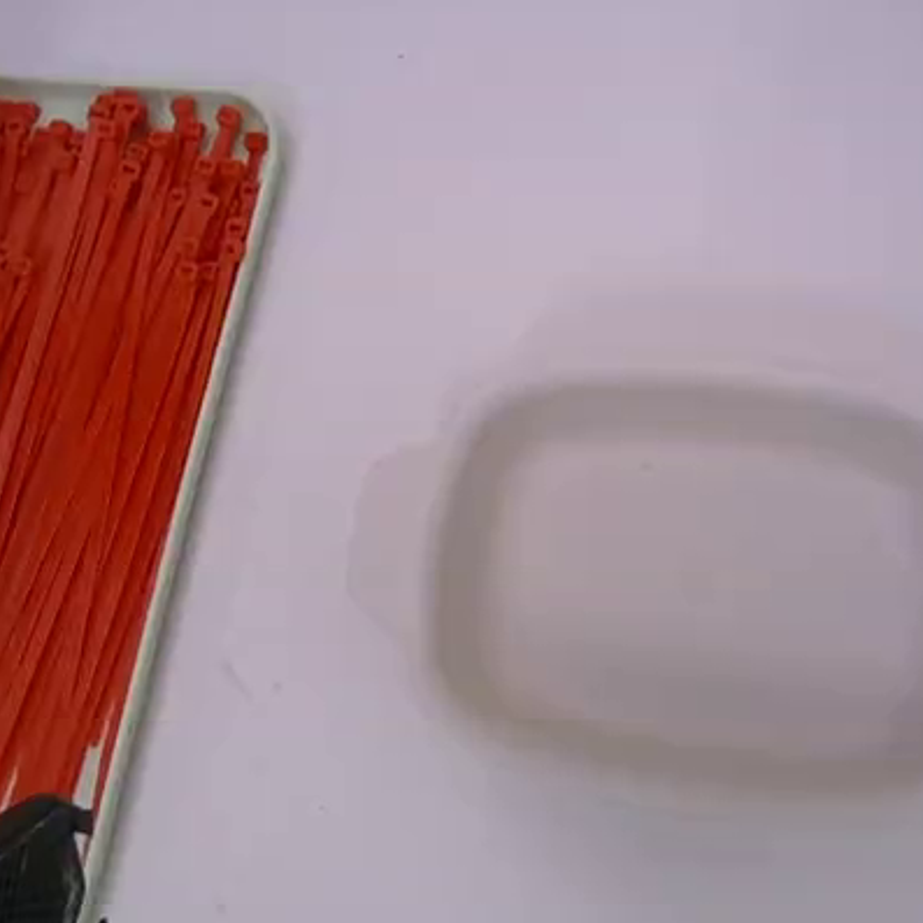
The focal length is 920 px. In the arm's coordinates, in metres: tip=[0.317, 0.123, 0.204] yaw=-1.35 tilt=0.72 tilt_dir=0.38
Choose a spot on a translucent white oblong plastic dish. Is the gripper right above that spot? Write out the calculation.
Translucent white oblong plastic dish: at (707, 577)
Where the gripper would land: (612, 771)
Error right in the picture ≈ 0.038 m
Error up in the picture ≈ 0.067 m
Picture right, in the arm's axes = (cos(yaw), sin(yaw)) = (cos(-1.35), sin(-1.35)) = (0.219, -0.976)
Picture up, in the arm's axes = (-sin(yaw), cos(yaw)) = (0.976, 0.219)
Move = error right · picture right + error up · picture up = 0.038 · (0.219, -0.976) + 0.067 · (0.976, 0.219) = (0.074, -0.022) m
Goal = tip + move = (0.317, 0.123) + (0.074, -0.022) = (0.391, 0.101) m
Distance to move = √(0.074² + (-0.022)²) = 0.077 m
Lined up (within 0.02 m)? 0.077 ≥ 0.02, so no
